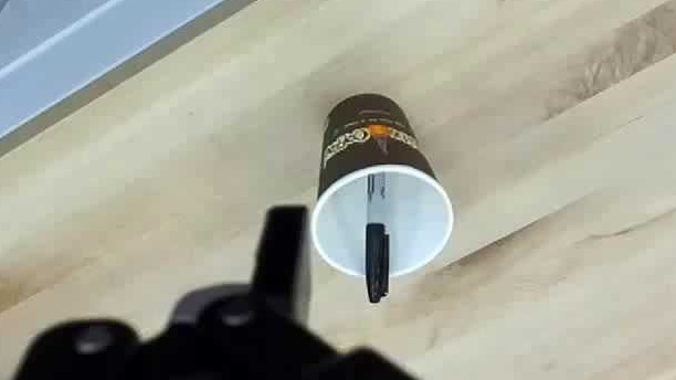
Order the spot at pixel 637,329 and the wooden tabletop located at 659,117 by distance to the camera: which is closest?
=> the wooden tabletop located at 659,117
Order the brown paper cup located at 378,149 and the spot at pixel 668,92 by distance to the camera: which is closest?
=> the brown paper cup located at 378,149
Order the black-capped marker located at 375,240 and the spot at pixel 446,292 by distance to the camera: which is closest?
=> the black-capped marker located at 375,240
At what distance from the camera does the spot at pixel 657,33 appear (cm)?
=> about 55.5cm
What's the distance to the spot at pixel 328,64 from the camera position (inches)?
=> about 21.7in
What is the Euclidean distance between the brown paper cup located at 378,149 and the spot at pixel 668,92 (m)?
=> about 0.244m
